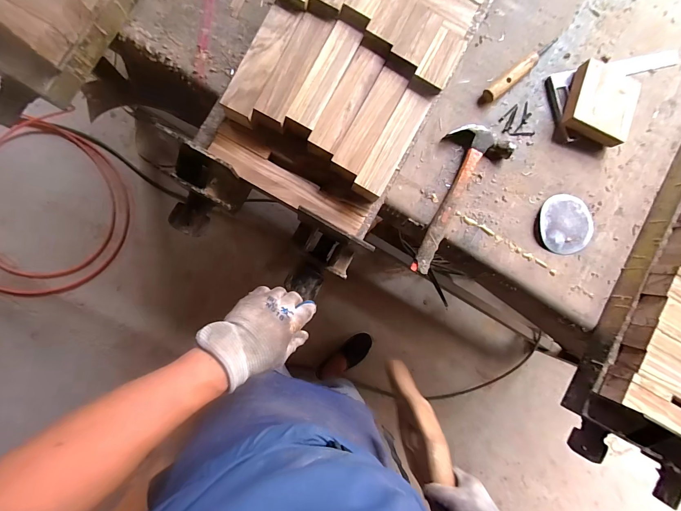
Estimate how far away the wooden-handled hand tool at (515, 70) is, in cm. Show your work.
Edge pixels: (477, 100), (557, 39)
True span parallel to the image plane ≈ 19.1 cm
Span in pixels = √((557 − 477)² + (100 − 39)²) = 101 px
Focal length ≈ 320 px
Distance from the camera = focal length × true span / span in pixels = 320 × 19.1 / 101 = 60.5 cm
